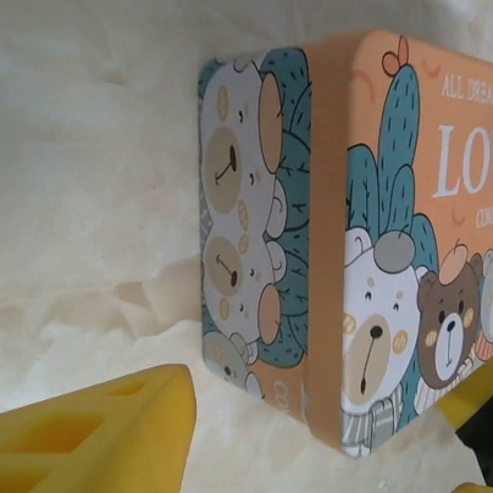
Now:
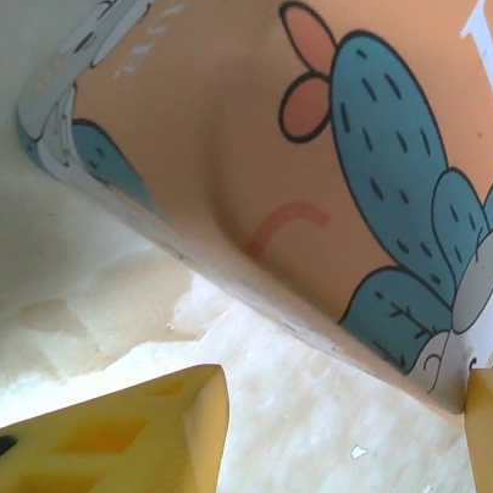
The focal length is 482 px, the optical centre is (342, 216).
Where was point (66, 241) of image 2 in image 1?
[146, 244]
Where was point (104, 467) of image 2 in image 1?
on the gripper
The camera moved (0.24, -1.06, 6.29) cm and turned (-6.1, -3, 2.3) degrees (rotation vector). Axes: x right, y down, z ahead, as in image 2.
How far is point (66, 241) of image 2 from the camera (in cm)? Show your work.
Match in image 1: (146, 244)
Lens distortion: small
Without the rotation = (146, 244) rotated by (6.1, 3, -2.3) degrees = (175, 200)
Parallax in x = 175 - 66 = 109 px
Pixels from centre = 175 - 342 = -167 px
Depth = (focal length * move right - pixels from centre * move ahead) / parallax = (482 * 0.24 - (-167) * 6.29) / 109 = (115.68 - (-1050.43)) / 109 = 1166.11 / 109 = 10.7 cm
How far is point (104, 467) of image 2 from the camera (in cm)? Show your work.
Match in image 1: it moves with the camera, so can't triangulate
Depth ≈ 5.9 cm
